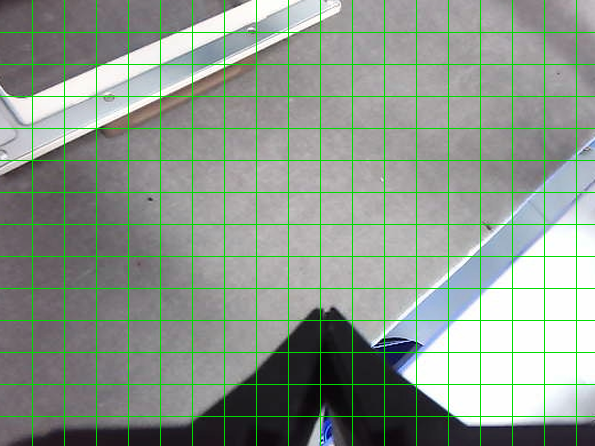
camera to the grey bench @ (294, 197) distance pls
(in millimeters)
408mm
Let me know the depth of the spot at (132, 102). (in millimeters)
360mm
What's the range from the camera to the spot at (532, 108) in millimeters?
494mm
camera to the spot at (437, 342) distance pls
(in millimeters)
388mm
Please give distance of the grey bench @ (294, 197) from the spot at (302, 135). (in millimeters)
57mm
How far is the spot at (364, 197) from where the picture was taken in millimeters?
420mm
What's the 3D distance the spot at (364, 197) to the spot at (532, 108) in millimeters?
208mm
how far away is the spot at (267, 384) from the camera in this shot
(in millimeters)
92mm
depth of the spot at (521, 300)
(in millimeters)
416mm
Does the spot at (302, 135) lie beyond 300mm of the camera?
yes
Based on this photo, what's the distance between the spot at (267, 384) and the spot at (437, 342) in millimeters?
322mm
